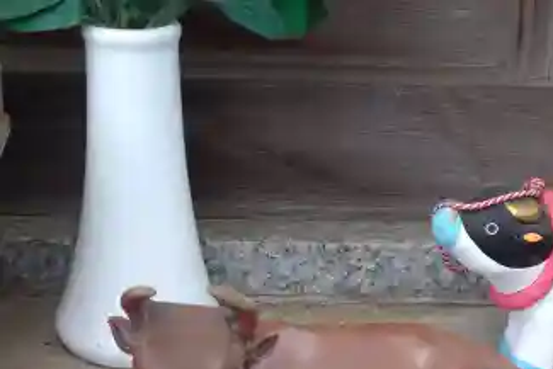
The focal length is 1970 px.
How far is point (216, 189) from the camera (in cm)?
136.7
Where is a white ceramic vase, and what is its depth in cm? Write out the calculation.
Position in the image: (131, 191)
Edges: (118, 364), (142, 31)
Size in the image = √((142 − 118)² + (364 − 31)²) = 334 px
Actual size ≈ 20.4 cm
Depth = focal length × actual size ÷ size in the image = 1970 × 20.4 ÷ 334 = 120.3 cm
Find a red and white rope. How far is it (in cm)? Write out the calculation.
Position in the image: (507, 196)
Edges: (450, 206), (545, 186)
Size in the image = √((545 − 450)² + (206 − 186)²) = 97 px
Actual size ≈ 6.0 cm
Depth = focal length × actual size ÷ size in the image = 1970 × 6.0 ÷ 97 = 121.9 cm
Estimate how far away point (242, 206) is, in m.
1.369
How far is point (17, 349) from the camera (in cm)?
124.8
